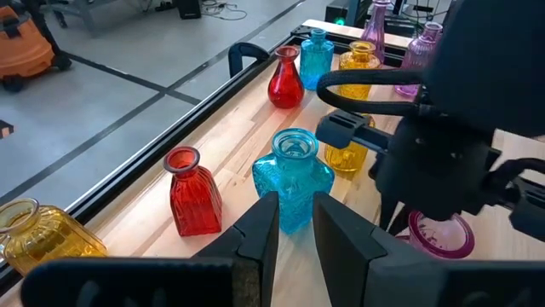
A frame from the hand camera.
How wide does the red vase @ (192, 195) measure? About 5.2 centimeters
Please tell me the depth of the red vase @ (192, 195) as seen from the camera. About 29.7 centimeters
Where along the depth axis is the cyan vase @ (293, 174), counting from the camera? About 27.1 centimeters
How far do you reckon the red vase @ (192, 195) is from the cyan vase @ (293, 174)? About 11.3 centimeters
